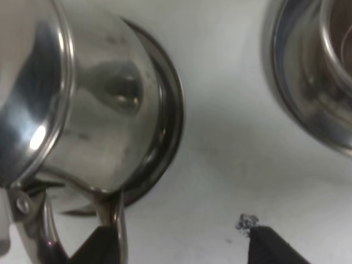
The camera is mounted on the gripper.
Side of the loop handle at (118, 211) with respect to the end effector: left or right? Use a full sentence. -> In this image, the loop handle at (118, 211) sits on the gripper's left.
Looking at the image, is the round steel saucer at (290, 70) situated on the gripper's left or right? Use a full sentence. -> The lateral correction needed for the round steel saucer at (290, 70) is to the right.
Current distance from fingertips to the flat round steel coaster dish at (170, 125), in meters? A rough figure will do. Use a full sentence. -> The distance from the fingertips to the flat round steel coaster dish at (170, 125) is 0.07m.
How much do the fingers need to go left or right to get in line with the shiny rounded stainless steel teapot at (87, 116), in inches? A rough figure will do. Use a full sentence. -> For the fingers to line up with the shiny rounded stainless steel teapot at (87, 116), the hand should shift 1in to the left.
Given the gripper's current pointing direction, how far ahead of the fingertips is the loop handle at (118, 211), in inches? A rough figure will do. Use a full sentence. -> Along the gripper's pointing direction, the loop handle at (118, 211) lies ahead of the fingertips by 2in.
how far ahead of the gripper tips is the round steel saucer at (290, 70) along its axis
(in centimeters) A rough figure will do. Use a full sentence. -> To be level with the round steel saucer at (290, 70), the gripper must still advance 6cm.
